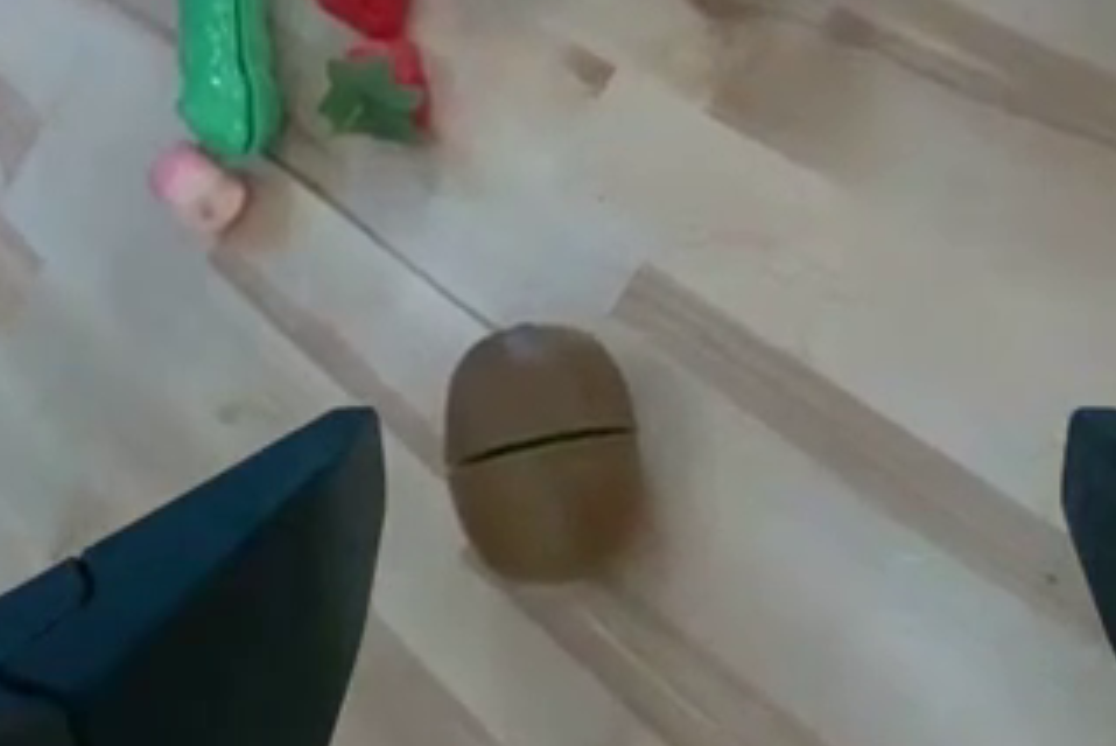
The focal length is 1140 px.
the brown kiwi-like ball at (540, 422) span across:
1.8 inches
